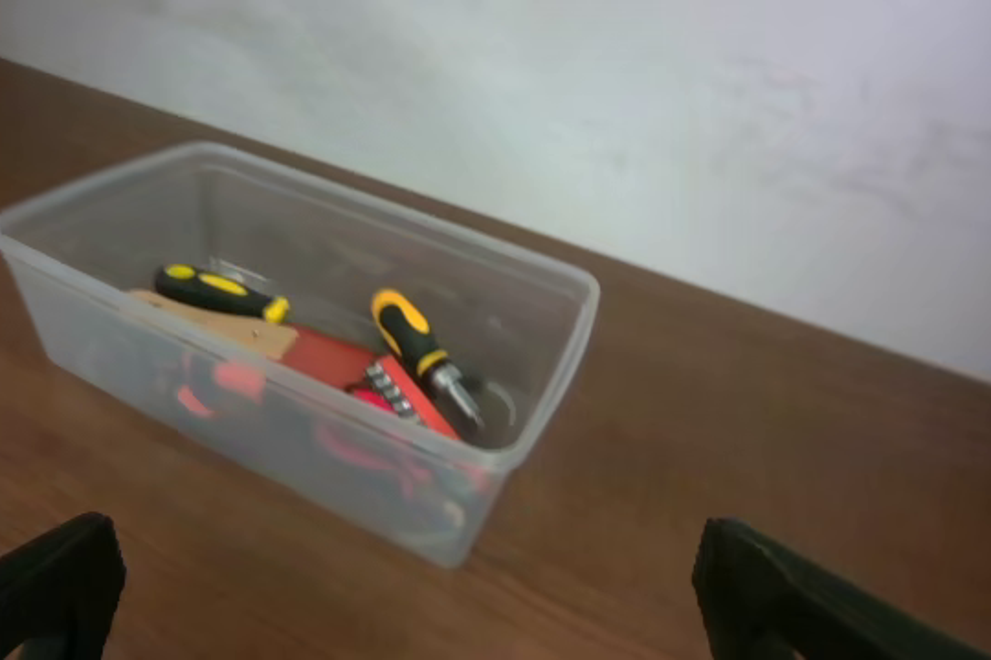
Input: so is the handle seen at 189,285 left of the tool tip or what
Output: yes
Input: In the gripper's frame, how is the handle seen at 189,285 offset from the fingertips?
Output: left: 0.160 m, down: 0.080 m and forward: 0.333 m
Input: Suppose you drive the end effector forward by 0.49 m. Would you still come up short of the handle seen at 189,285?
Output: no
